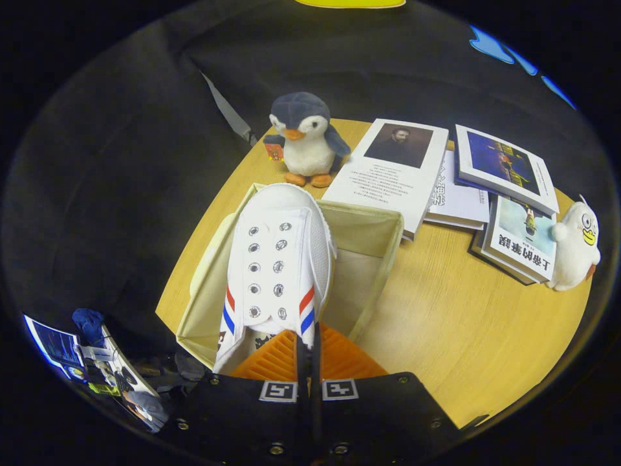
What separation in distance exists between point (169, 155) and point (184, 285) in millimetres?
601

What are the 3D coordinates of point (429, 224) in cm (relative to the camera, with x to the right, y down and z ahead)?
(22.3, -1.9, 35.3)

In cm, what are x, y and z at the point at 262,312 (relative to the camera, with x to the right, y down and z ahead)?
(-3.1, 5.9, 12.6)

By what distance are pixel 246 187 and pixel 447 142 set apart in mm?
502

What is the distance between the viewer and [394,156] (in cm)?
34.4

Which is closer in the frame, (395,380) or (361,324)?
(395,380)

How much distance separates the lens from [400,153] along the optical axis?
343mm

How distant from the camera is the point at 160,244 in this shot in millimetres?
771

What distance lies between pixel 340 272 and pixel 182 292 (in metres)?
0.415

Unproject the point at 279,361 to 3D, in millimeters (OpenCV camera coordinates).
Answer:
(-16, 76, 90)

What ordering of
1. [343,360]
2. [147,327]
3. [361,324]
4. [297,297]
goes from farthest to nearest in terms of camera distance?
[147,327] > [361,324] > [297,297] > [343,360]

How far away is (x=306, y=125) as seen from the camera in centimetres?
29.9

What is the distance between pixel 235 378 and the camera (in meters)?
0.064

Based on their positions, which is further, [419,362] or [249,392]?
[419,362]

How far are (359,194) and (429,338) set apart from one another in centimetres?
30.1

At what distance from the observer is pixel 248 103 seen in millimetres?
731

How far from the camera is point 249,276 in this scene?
0.138m

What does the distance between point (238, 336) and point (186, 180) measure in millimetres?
900

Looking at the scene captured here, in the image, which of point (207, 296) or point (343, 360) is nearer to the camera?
point (343, 360)

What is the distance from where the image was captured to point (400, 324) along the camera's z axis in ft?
0.972

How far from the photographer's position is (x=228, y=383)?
0.060 meters

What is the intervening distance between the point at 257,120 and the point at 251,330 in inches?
39.81

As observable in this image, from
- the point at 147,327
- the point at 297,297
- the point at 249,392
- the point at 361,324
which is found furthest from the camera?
the point at 147,327
